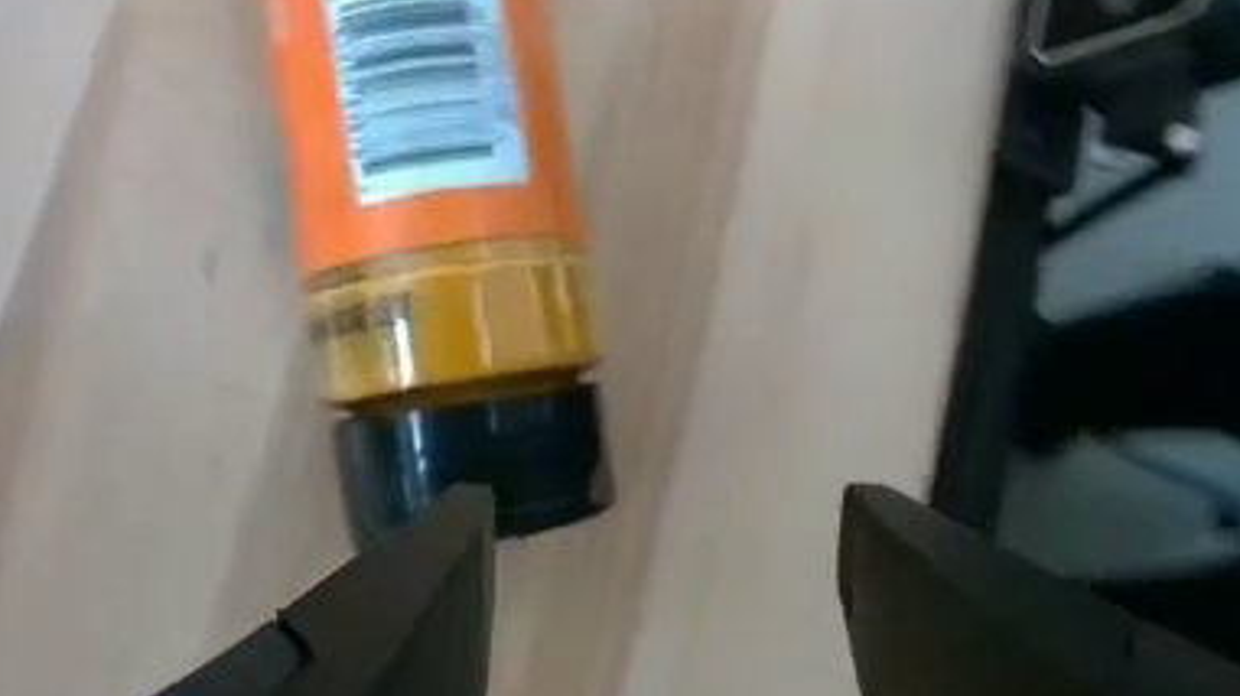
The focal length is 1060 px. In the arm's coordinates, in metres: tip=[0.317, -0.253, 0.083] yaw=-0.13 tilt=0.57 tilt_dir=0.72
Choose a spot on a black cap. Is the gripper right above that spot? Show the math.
Black cap: at (476, 453)
Spot straight below the gripper: (514, 493)
Error right in the picture ~ -0.006 m
Error up in the picture ~ 0.005 m
Picture right, in the arm's axes = (cos(yaw), sin(yaw)) = (cos(-0.13), sin(-0.13)) = (0.992, -0.130)
Picture up, in the arm's axes = (-sin(yaw), cos(yaw)) = (0.130, 0.992)
Move = error right * picture right + error up * picture up = -0.006 * (0.992, -0.130) + 0.005 * (0.130, 0.992) = (-0.005, 0.006) m
Goal = tip + move = (0.317, -0.253) + (-0.005, 0.006) = (0.312, -0.247) m
Distance to move = sqrt((-0.005)**2 + 0.006**2) = 0.008 m
Lined up (within 0.02 m)? 0.008 < 0.02, so yes
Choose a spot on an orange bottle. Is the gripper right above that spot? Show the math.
Orange bottle: at (424, 105)
Spot straight below the gripper: (514, 493)
Error right in the picture ~ -0.013 m
Error up in the picture ~ 0.057 m
Picture right, in the arm's axes = (cos(yaw), sin(yaw)) = (cos(-0.13), sin(-0.13)) = (0.992, -0.130)
Picture up, in the arm's axes = (-sin(yaw), cos(yaw)) = (0.130, 0.992)
Move = error right * picture right + error up * picture up = -0.013 * (0.992, -0.130) + 0.057 * (0.130, 0.992) = (-0.005, 0.058) m
Goal = tip + move = (0.317, -0.253) + (-0.005, 0.058) = (0.312, -0.195) m
Distance to move = sqrt((-0.005)**2 + 0.058**2) = 0.058 m
Lined up (within 0.02 m)? 0.058 >= 0.02, so no
